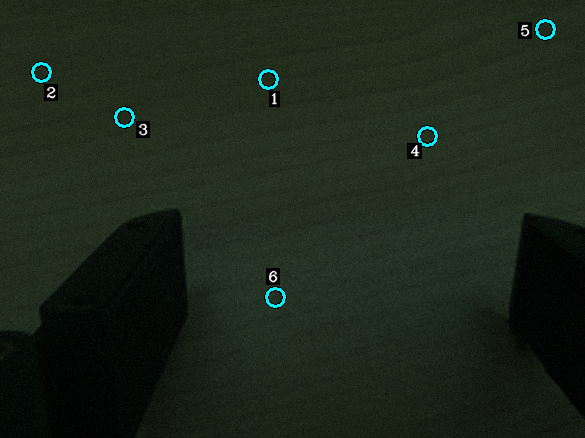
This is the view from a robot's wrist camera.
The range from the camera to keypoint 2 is 0.141 meters.
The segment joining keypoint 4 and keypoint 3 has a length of 0.079 meters.
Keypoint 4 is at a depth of 0.132 meters.
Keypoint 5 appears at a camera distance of 0.151 meters.
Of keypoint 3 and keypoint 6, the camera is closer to keypoint 6.
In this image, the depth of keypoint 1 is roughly 0.141 meters.
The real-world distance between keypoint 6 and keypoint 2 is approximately 0.091 meters.
